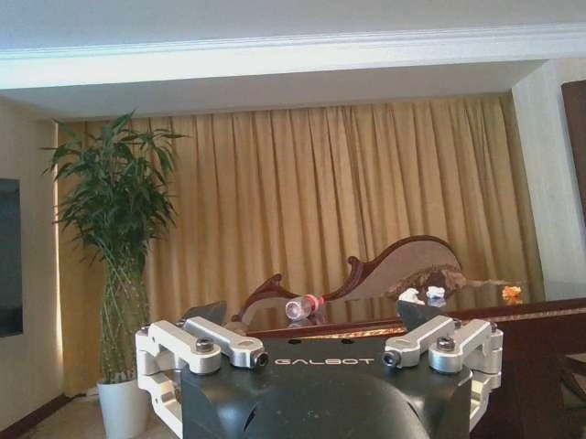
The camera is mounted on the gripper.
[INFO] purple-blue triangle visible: No.
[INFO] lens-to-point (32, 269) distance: 2.7 m.
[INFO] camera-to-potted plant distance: 2.3 m.
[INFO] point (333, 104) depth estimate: 3.2 m.
